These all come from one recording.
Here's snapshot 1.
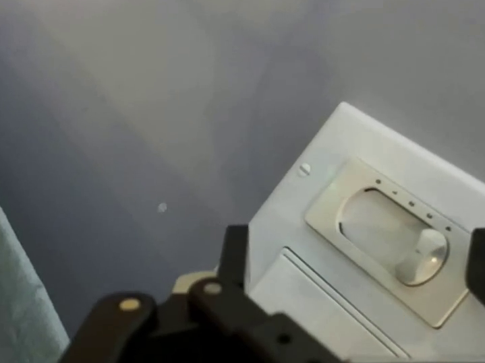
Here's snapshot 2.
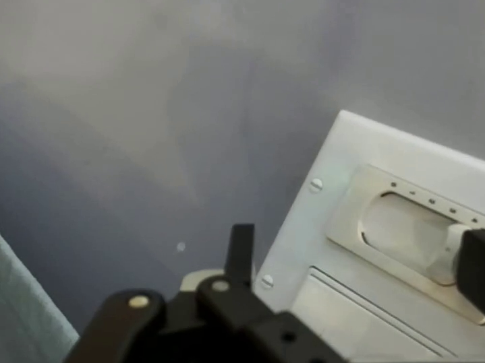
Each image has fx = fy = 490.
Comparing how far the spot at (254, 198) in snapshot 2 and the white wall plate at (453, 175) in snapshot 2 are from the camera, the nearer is the white wall plate at (453, 175) in snapshot 2.
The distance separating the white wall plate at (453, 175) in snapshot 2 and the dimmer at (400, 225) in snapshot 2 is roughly 2.6 centimetres.
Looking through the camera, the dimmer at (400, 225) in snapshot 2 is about 18.3 centimetres away.
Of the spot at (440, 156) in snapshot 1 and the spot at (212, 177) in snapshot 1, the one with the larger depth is the spot at (212, 177) in snapshot 1.
